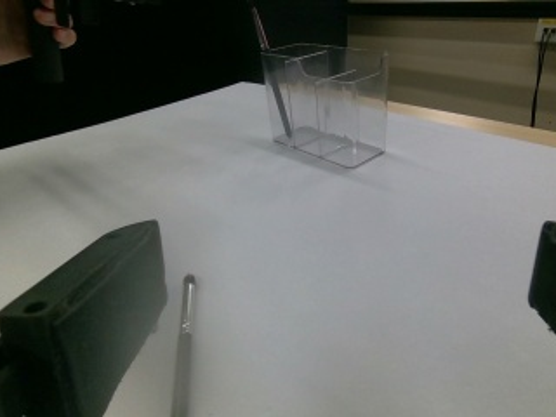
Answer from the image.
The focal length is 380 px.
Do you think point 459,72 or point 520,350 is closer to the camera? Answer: point 520,350
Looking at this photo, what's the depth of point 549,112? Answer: 121.5 centimeters
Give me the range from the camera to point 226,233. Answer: 29.9 centimeters
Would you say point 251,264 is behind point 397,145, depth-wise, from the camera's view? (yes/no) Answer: no
